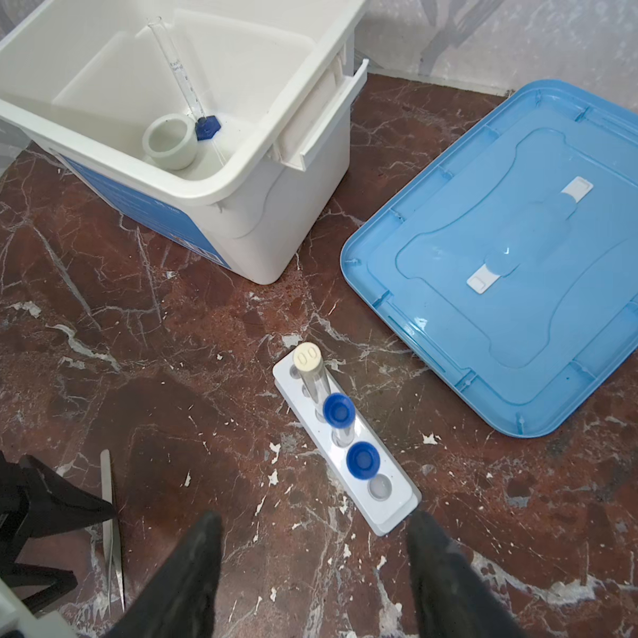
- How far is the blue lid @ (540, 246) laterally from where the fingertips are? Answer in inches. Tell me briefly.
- Looks like 9.1 in right.
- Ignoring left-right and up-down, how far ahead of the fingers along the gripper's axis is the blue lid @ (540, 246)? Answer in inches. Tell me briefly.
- Around 11.1 in forward.
